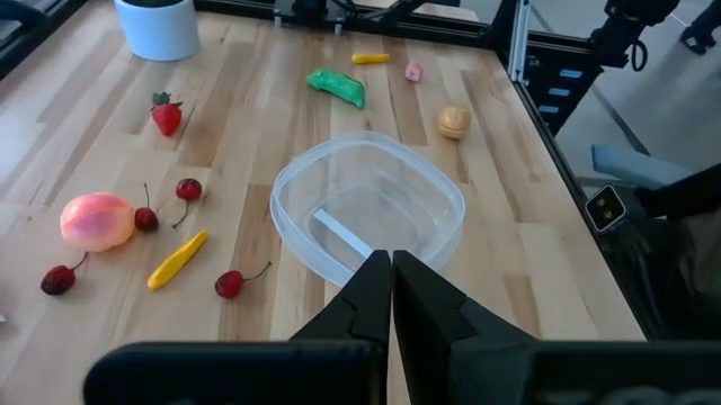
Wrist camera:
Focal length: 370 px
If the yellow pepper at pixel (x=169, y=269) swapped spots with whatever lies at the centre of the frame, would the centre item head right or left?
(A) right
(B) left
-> B
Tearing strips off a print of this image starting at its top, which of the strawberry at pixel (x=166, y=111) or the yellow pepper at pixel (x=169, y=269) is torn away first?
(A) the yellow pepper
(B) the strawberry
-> B
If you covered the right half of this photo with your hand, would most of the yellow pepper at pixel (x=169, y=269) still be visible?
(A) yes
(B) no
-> A
